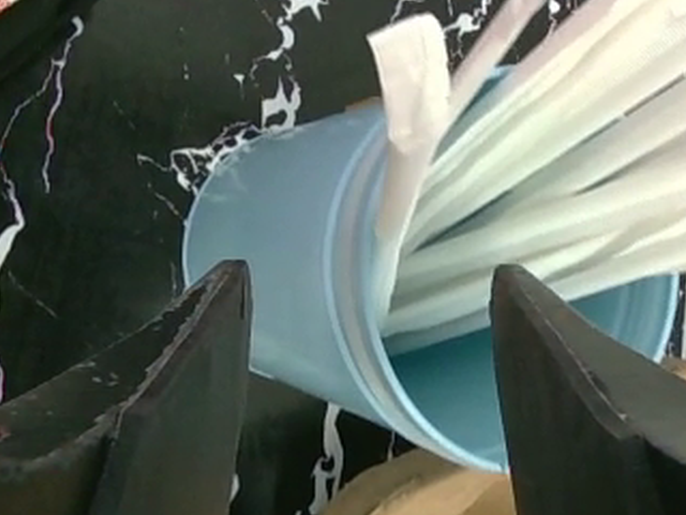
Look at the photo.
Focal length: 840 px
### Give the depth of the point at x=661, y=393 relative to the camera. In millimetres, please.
Roughly 89 millimetres

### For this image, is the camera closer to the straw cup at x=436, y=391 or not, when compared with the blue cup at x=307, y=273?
Nope

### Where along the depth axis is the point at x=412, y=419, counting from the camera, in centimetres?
Roughly 20.5 centimetres

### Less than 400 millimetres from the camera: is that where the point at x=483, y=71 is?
Yep

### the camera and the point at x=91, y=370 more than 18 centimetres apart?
Nope

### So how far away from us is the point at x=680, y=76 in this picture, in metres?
Roughly 0.197 metres

